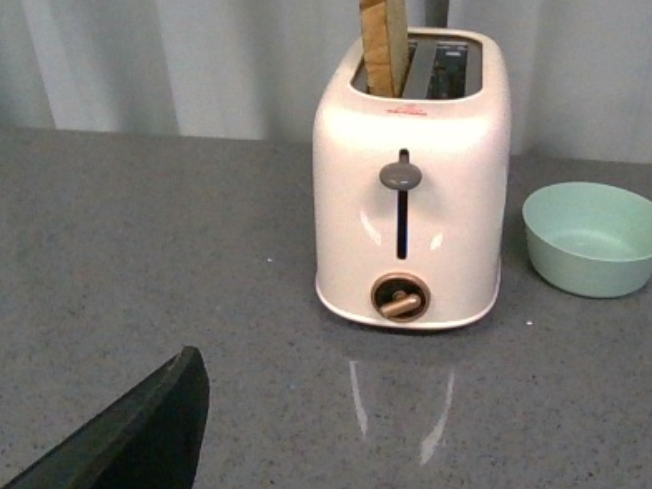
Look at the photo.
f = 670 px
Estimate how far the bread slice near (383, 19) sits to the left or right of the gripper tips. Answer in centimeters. 2.3 cm to the left.
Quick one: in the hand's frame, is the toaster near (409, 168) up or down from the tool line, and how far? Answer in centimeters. Move 8.8 cm down.
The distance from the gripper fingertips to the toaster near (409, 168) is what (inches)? Something like 11.3 in.
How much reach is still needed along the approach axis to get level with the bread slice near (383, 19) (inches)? About 14.4 in.
